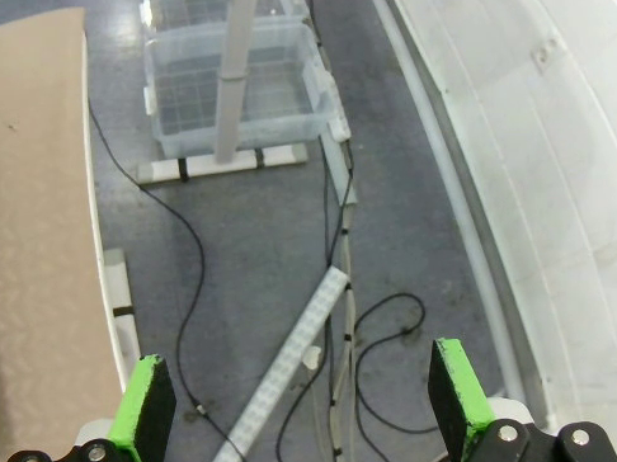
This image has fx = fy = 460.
Prompt: Tell me which of the point at (10,377) and the point at (305,50) is more distant from the lens.
A) the point at (305,50) B) the point at (10,377)
Response: A

Prompt: How far does the camera sit from the point at (72,151)?
A) 0.36 meters B) 0.17 meters
Response: A

Prompt: Can you estimate how far the point at (305,50) is from the point at (348,171)?
A) 0.66 meters B) 0.99 meters C) 0.43 meters D) 1.50 meters
Response: C

Prompt: Identify the one closer to the camera: the point at (236,123) or the point at (348,171).
A) the point at (348,171) B) the point at (236,123)
Response: B

Prompt: Depth reading at the point at (172,76)?
A) 1.37 meters B) 0.78 meters C) 2.41 meters D) 4.23 meters
Response: A

Prompt: Estimate the real-world distance between the point at (172,76) and the point at (420,86).
A) 0.86 meters B) 1.68 meters C) 0.44 meters
Response: A

Prompt: I'd like to know the distance between the point at (10,377) and the point at (236,123).
A) 0.53 meters B) 0.91 meters
Response: B

Prompt: Please tell me the depth of the point at (420,86) as seen from the camera.
A) 1.58 meters B) 2.78 meters C) 4.90 meters D) 0.89 meters
Response: A

